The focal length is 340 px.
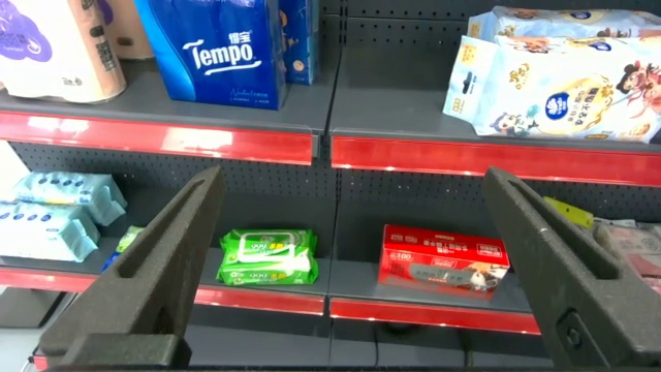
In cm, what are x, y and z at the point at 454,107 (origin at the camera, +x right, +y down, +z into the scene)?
(16.5, -10.7, 44.6)

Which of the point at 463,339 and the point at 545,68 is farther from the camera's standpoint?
the point at 463,339

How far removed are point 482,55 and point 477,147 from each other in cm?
10.6

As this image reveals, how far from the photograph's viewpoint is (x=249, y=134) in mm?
421

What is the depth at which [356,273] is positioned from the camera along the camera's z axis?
2.363 feet

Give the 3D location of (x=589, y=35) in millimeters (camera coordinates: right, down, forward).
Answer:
(323, -191, 420)

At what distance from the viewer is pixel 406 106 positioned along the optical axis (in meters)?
0.468

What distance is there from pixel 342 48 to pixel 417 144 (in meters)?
0.290

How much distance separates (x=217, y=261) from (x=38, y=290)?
2.841ft

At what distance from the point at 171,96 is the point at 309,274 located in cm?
40.9

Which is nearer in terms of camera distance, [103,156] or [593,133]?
[593,133]

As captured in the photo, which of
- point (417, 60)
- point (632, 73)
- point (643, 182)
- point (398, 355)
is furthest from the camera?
point (398, 355)

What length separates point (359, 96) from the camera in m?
0.489

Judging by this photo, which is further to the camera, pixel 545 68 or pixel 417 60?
pixel 417 60

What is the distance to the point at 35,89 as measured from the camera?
0.447 m

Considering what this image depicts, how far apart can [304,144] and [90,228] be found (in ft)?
1.968

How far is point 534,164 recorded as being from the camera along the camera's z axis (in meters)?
0.415

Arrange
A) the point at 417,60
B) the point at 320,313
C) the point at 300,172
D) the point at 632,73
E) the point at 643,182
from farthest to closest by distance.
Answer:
1. the point at 300,172
2. the point at 320,313
3. the point at 417,60
4. the point at 643,182
5. the point at 632,73

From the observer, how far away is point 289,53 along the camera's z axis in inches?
18.90

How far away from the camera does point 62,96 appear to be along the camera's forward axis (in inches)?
17.59

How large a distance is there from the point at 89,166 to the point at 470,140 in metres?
0.904

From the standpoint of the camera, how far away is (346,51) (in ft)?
1.972

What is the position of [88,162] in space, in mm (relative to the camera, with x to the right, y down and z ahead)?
(-612, -65, 851)
